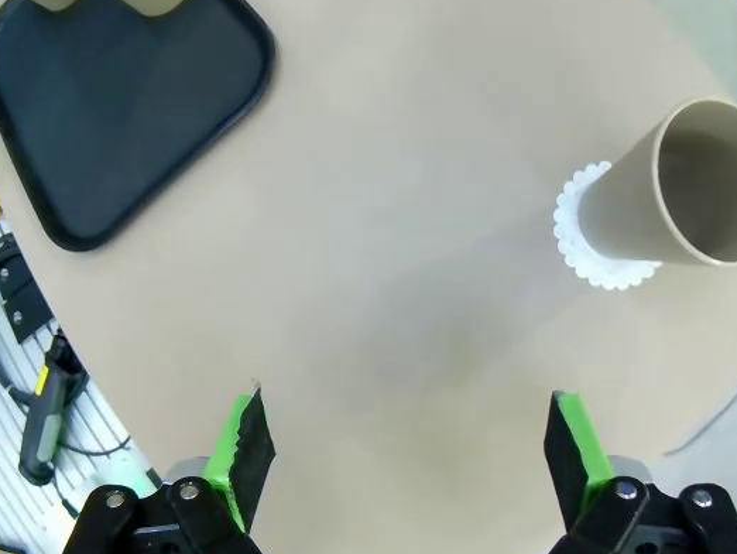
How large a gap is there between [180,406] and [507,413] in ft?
0.86

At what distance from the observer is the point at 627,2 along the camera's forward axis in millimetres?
353

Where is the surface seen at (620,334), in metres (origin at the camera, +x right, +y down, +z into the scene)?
(0.192, 0.045, 0.358)

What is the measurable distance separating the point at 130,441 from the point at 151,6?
47.5 cm

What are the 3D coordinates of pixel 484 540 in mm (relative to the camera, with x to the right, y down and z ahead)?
(91, 213, 370)

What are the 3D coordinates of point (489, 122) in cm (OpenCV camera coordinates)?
(9.1, -11.7, 37.0)

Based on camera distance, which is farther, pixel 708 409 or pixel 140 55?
pixel 140 55

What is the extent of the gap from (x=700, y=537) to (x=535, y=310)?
1.001 ft

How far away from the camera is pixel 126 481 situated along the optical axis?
54.9 cm

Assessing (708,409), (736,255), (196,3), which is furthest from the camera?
(196,3)

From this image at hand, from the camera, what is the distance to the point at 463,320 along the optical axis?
1.221ft

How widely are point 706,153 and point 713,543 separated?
0.27 metres

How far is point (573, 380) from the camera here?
363 mm

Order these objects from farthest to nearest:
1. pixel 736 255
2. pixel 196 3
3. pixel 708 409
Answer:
pixel 196 3, pixel 708 409, pixel 736 255

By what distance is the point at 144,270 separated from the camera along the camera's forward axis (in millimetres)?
401

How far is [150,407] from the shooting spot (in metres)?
0.40

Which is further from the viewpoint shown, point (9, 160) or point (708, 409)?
point (9, 160)

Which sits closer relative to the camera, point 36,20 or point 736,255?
point 736,255

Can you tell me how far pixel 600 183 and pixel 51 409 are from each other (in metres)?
0.62

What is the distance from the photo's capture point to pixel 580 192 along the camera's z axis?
0.36 meters

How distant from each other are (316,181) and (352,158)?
0.03 metres

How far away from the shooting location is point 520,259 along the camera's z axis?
0.37 m

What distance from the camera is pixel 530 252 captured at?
14.43 inches
